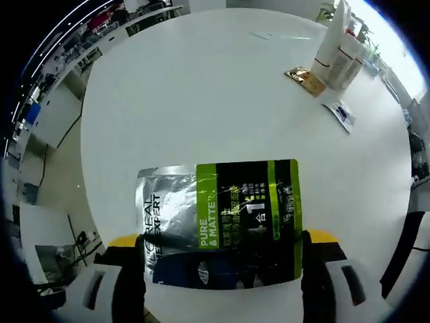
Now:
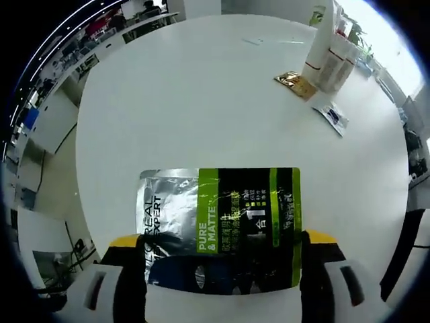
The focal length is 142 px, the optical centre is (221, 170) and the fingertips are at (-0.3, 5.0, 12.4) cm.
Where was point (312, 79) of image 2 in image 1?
[321, 75]
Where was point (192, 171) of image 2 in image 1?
[189, 168]
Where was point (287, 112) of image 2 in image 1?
[296, 109]
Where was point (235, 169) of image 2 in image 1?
[233, 163]
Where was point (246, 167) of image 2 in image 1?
[244, 161]
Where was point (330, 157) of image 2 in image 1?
[337, 153]
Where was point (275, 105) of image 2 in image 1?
[285, 100]
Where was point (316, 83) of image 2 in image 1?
[324, 79]
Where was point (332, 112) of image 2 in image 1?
[340, 109]
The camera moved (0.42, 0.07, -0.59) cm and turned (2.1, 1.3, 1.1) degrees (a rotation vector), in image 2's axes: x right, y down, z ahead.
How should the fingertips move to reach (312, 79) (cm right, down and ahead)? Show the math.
Match in image 1: (321, 75)
Lens distortion: too large to triangulate
Depth by eye ≈ 17.1 cm
Right of the camera ≈ 15.8 cm
Down from the camera ≈ -16.0 cm
Offset = (right, down, depth) − fingertips = (15.8, -16.0, 17.1) − (-0.3, 5.0, 12.4) = (16.1, -21.0, 4.7) cm
Between the fingers? no
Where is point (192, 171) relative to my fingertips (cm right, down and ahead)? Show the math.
Match in image 1: (189, 168)
Lens distortion: small
With the camera's turn undone = (189, 168) rotated by (-2.1, -1.3, -1.1) degrees = (186, 174)
Parallax in x = 186 − 192 = -6 px, too small to triangulate
Depth by eye ≈ 13.2 cm
Right of the camera = (x − centre x) × depth / focal length = (192 − 221) × 13.2 / 142 = -2.7 cm
Down from the camera = (y − centre y) × depth / focal length = (171 − 170) × 13.2 / 142 = 0.1 cm
Offset = (right, down, depth) − fingertips = (-2.7, 0.1, 13.2) − (-0.3, 5.0, 12.4) = (-2.4, -4.9, 0.8) cm
Between the fingers? no
